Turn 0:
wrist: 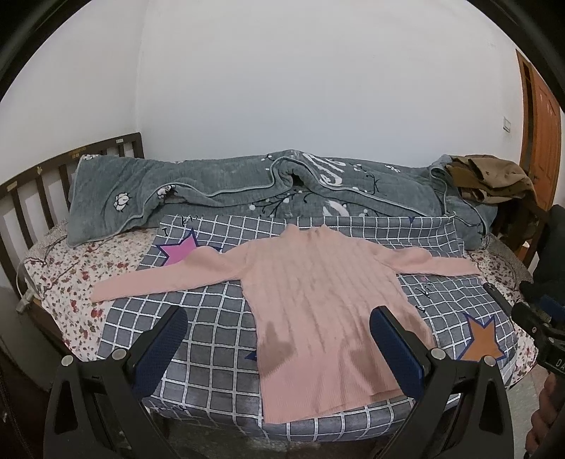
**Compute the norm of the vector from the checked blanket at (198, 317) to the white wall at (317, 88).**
101.4 cm.

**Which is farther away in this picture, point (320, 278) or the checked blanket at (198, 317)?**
Point (320, 278).

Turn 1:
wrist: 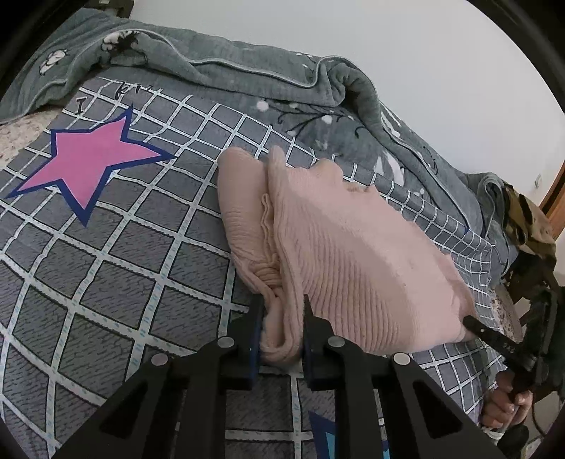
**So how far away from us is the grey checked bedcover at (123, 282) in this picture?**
9.6 cm.

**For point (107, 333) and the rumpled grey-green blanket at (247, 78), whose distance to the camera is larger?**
The rumpled grey-green blanket at (247, 78).

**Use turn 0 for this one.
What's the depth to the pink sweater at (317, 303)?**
40.7 cm.

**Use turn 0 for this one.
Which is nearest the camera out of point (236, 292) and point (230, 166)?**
Point (236, 292).

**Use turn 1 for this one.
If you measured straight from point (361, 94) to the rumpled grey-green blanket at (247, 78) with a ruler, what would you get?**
20.6 cm.

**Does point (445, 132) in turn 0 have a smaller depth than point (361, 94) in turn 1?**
No.

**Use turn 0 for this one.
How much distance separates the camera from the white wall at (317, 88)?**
79.9 cm.

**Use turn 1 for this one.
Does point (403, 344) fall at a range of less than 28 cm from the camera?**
Yes.

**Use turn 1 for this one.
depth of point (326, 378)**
6.5 cm.

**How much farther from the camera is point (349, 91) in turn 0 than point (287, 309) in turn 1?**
68.5 cm.

